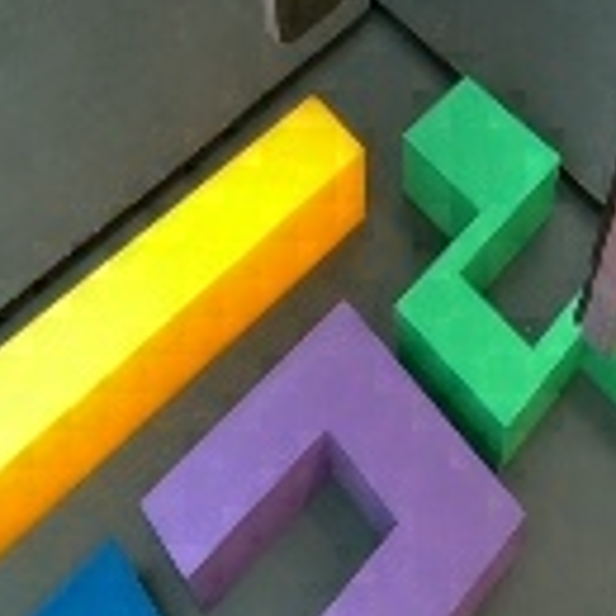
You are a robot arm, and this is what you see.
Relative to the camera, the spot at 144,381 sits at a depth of 0.31 m.
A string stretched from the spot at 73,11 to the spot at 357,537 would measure 0.22 m.
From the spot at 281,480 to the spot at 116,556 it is 0.06 m.
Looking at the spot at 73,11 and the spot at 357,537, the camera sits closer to the spot at 357,537.
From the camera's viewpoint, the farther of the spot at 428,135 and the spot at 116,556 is the spot at 428,135.
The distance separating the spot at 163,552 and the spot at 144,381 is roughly 0.05 m.
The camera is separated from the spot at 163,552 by 0.30 m.
